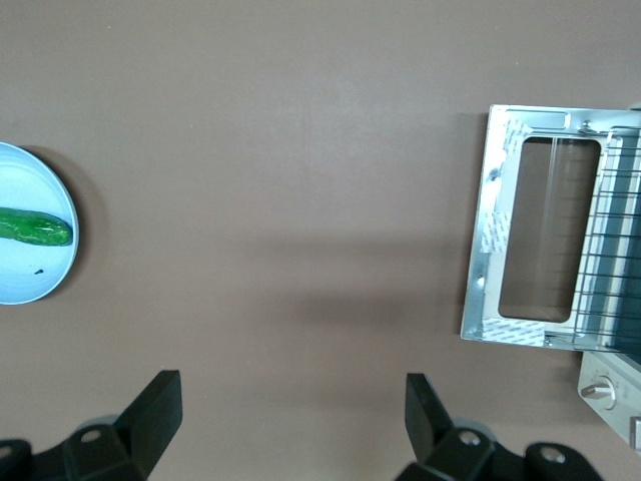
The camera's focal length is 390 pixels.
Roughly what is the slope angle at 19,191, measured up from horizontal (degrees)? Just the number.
0
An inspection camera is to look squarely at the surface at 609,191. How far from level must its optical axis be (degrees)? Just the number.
83
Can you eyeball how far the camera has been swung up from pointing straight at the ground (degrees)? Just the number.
11
